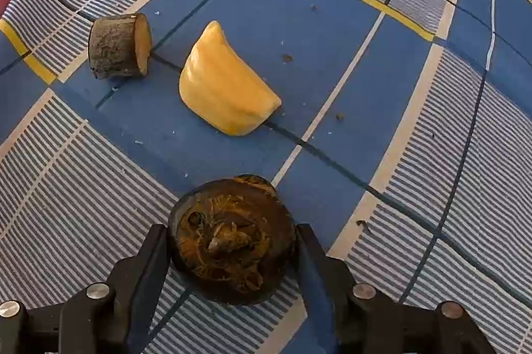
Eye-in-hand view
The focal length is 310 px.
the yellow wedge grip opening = 4.3 cm
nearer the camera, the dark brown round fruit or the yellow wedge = the dark brown round fruit
